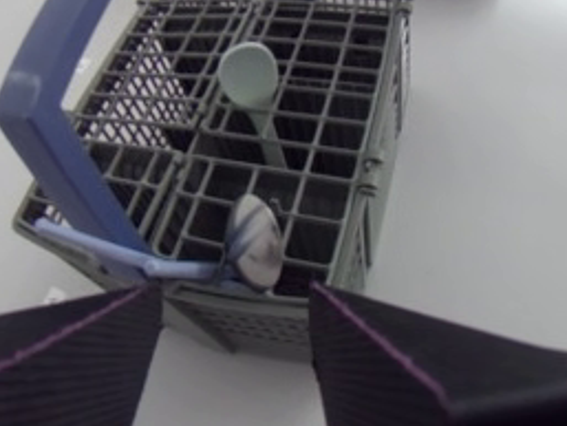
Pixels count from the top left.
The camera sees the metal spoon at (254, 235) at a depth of 6.2 inches.
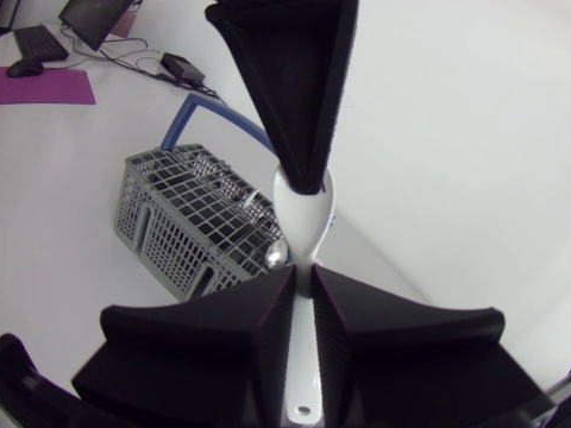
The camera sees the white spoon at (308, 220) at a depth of 4.1 inches.
